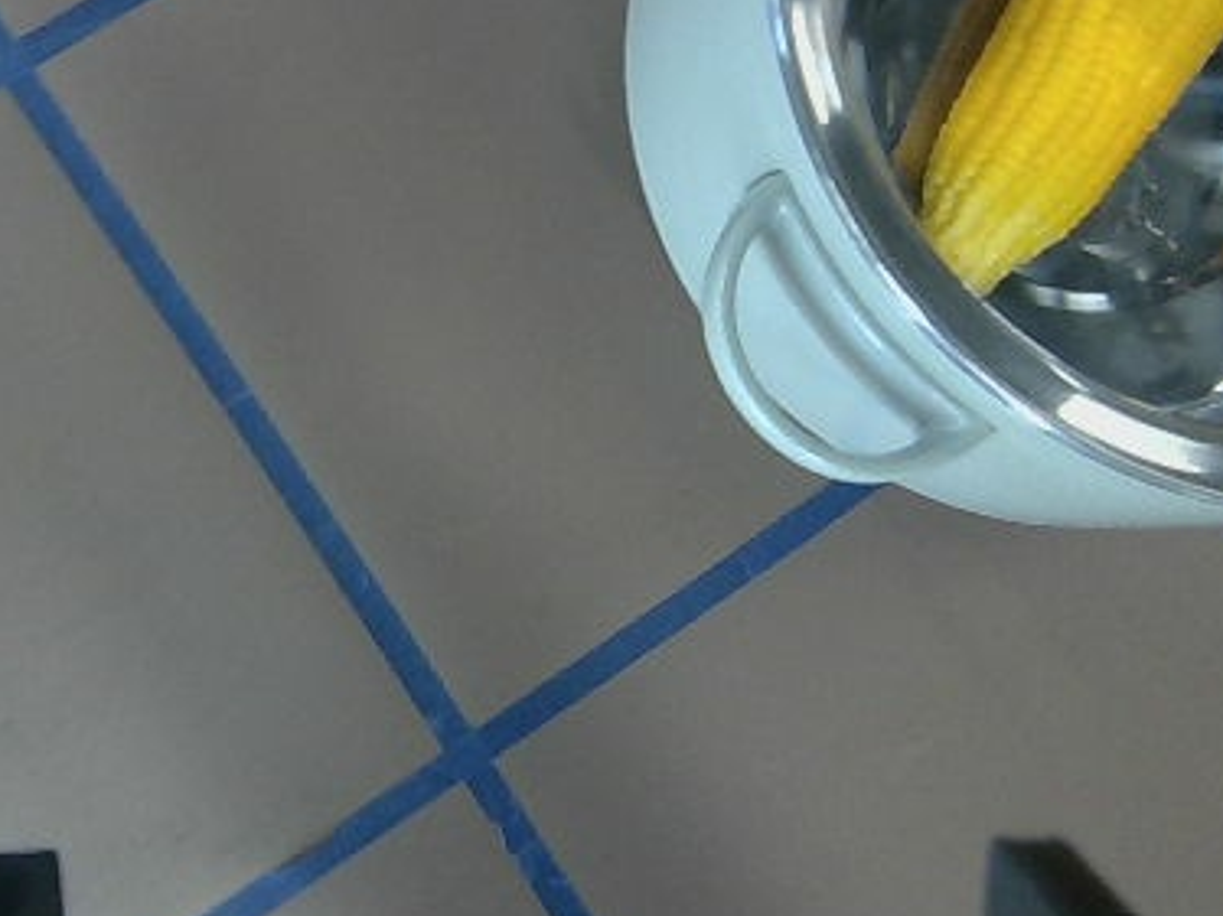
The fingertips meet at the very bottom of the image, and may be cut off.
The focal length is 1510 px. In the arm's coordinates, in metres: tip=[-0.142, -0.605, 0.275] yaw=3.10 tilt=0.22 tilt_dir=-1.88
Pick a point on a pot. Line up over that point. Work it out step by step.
Pot: pixel (810, 220)
Where the gripper would land: (383, 643)
Offset right in the image ≈ 0.081 m
Offset up in the image ≈ 0.096 m
Image right, in the arm's axes = (cos(yaw), sin(yaw)) = (cos(3.10), sin(3.10)) = (-0.999, 0.042)
Image up, in the arm's axes = (-sin(yaw), cos(yaw)) = (-0.042, -0.999)
Move = offset right * image right + offset up * image up = 0.081 * (-0.999, 0.042) + 0.096 * (-0.042, -0.999) = (-0.085, -0.093) m
Target = tip + move = (-0.142, -0.605) + (-0.085, -0.093) = (-0.227, -0.698) m
Length of the move = sqrt((-0.085)^2 + (-0.093)^2) = 0.126 m
Lined up before the move (within 0.02 m)? 0.126 >= 0.02, so no
